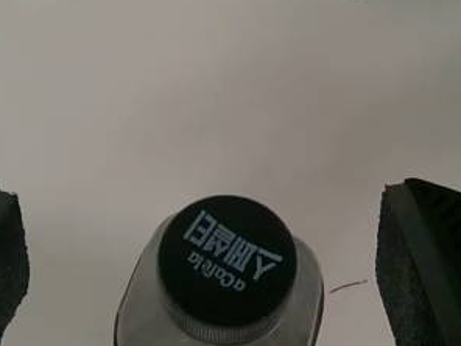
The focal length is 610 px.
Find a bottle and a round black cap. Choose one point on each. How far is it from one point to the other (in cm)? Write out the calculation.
Bottle: at (220, 310), depth ≈ 16.0 cm
Round black cap: at (228, 262), depth ≈ 16.6 cm
Difference across the image ≈ 1.2 cm
Depth difference = 16.6 - 16.0 = 0.6 cm
Straight-line distance = sqrt(difference across the image^2 + depth difference^2) = sqrt(1.2^2 + 0.6^2) = 1.3 cm
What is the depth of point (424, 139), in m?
0.382
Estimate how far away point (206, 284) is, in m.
0.163
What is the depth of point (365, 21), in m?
0.428
